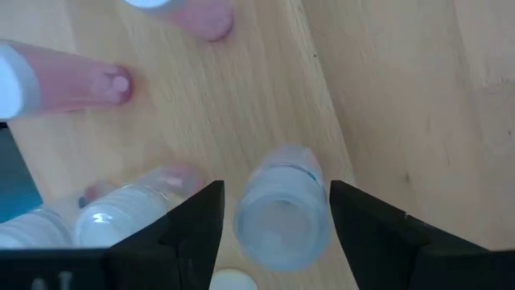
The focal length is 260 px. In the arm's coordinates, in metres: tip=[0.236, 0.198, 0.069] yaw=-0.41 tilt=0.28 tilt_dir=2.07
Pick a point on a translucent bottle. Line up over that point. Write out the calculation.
Translucent bottle: pixel (282, 218)
Where the gripper would land: (282, 190)
Gap right in the picture: about 0.004 m
Gap up in the picture: about -0.001 m
Picture right, in the arm's axes = (cos(yaw), sin(yaw)) = (cos(-0.41), sin(-0.41)) = (0.917, -0.399)
Picture up, in the arm's axes = (-sin(yaw), cos(yaw)) = (0.399, 0.917)
Move = gap right * picture right + gap up * picture up = 0.004 * (0.917, -0.399) + (-0.001) * (0.399, 0.917) = (0.003, -0.003) m
Goal = tip + move = (0.236, 0.198) + (0.003, -0.003) = (0.239, 0.195) m
Length of the move = sqrt(0.003^2 + (-0.003)^2) = 0.004 m
Lined up before the move (within 0.02 m)? 0.004 < 0.02, so yes
